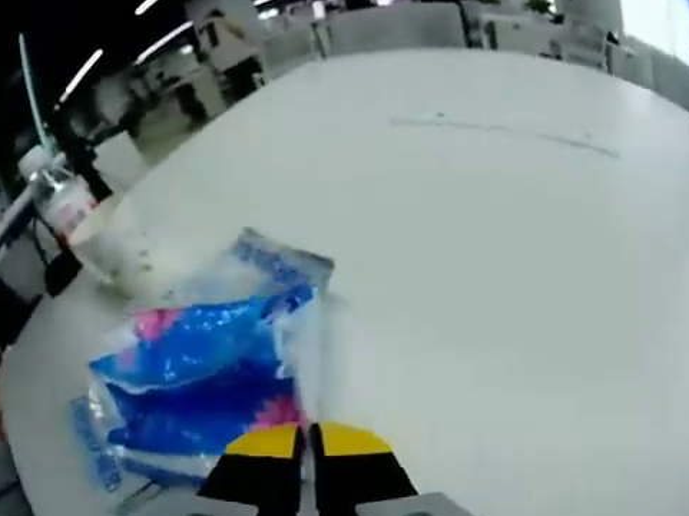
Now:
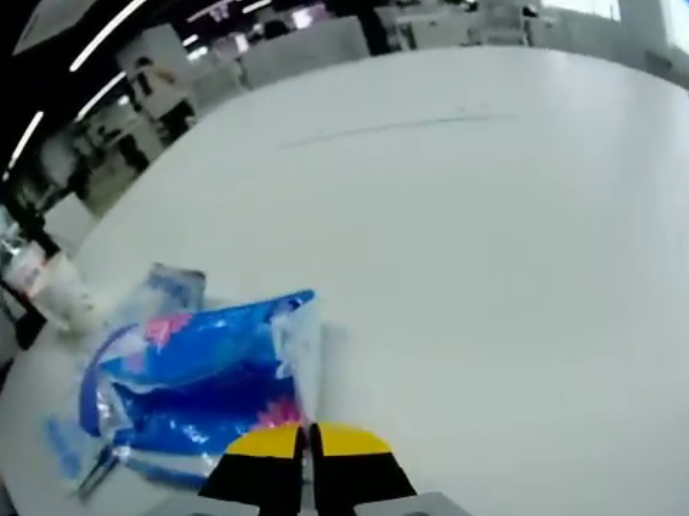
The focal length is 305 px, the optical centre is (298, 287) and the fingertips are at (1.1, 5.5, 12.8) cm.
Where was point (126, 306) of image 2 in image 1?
[204, 278]
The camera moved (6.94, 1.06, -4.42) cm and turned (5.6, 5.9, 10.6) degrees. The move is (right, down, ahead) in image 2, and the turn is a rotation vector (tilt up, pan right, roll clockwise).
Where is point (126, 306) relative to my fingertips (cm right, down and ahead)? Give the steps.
Same point in image 1: (204, 278)
Lens distortion: too large to triangulate
Depth ≈ 26.4 cm
Right of the camera ≈ -16.8 cm
Down from the camera ≈ 1.8 cm
Offset = (right, down, depth) − fingertips = (-16.8, 1.8, 26.4) − (1.1, 5.5, 12.8) = (-17.9, -3.7, 13.6) cm
Between the fingers? no
